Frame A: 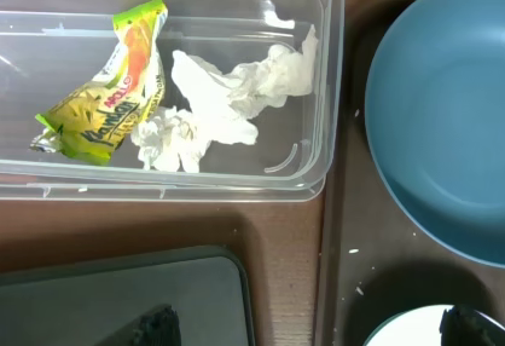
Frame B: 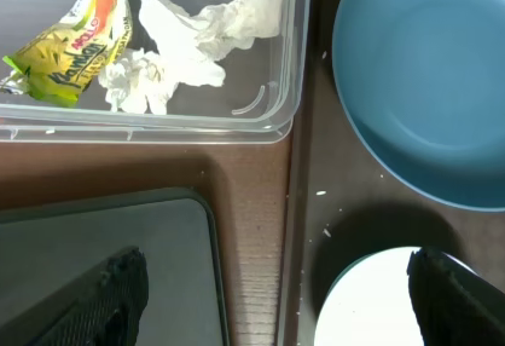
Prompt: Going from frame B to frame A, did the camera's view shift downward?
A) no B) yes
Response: A

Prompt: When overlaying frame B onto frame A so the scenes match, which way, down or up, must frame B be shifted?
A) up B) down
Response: B

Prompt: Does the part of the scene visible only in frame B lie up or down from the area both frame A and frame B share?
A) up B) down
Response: B

